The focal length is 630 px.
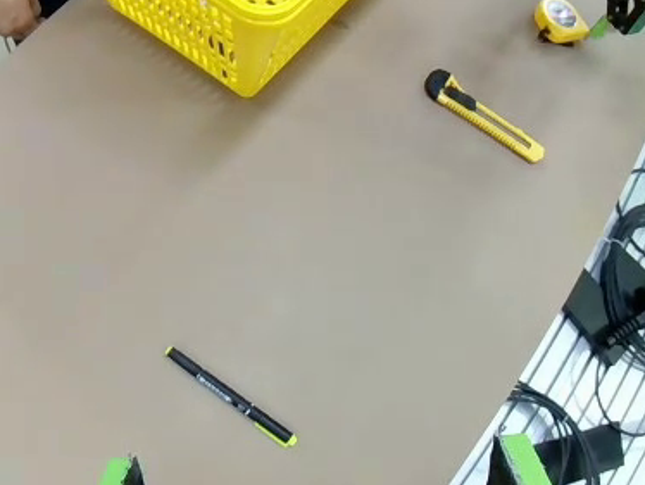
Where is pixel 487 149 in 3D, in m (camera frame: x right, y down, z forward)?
(0.171, -0.097, 0.630)

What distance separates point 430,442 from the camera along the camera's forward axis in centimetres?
53.4

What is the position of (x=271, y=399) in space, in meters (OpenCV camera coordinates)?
(-0.043, 0.134, 0.521)

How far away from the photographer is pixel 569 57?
69.2 centimetres

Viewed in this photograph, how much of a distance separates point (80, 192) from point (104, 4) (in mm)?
215

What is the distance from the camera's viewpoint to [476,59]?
66.2cm

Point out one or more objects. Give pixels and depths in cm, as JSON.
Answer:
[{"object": "thin black pen", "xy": [231, 397], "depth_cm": 50.8}, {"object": "utility knife", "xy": [483, 116], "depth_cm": 63.0}]

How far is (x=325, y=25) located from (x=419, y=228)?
0.239 m

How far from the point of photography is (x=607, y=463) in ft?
2.275

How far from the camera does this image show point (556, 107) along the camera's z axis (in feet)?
2.179

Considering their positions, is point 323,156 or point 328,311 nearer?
point 328,311

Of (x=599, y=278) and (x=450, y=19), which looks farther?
(x=599, y=278)

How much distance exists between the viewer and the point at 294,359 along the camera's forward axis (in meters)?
0.534

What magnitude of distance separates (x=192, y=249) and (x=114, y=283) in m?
0.075

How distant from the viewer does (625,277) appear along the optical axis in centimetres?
77.4

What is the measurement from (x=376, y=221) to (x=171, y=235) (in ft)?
0.622

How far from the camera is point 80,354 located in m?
0.501

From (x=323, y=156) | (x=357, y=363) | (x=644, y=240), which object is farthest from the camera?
(x=644, y=240)
